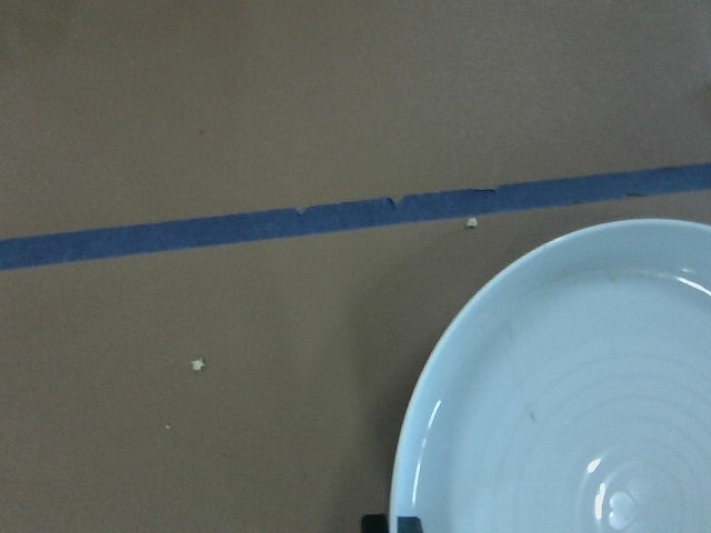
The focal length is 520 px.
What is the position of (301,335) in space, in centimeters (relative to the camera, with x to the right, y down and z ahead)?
(-1.8, 2.2, 16.9)

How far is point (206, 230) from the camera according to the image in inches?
6.65

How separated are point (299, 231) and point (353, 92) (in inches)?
2.07

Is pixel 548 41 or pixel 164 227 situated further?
pixel 548 41

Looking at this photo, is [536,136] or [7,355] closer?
[7,355]

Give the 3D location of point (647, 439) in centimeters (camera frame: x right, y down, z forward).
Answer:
(9.3, 5.4, 16.5)

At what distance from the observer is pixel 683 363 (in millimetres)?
167

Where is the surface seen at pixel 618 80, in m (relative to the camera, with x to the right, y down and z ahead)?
(0.097, -0.070, 0.191)

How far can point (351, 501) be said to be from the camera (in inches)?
6.49

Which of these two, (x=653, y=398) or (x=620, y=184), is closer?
(x=653, y=398)

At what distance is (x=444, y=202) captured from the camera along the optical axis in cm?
17.9

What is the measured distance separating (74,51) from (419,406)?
0.529 feet

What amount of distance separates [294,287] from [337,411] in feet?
0.140

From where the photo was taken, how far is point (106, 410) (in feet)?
0.525

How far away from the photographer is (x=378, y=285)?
0.567ft

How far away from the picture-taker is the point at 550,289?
0.164 m

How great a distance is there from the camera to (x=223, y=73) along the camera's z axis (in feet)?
0.575

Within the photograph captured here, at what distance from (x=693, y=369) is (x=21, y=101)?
0.235 meters

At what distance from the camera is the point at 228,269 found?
0.552ft

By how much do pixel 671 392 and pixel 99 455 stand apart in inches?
7.15

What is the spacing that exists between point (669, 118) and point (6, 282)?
23.6cm
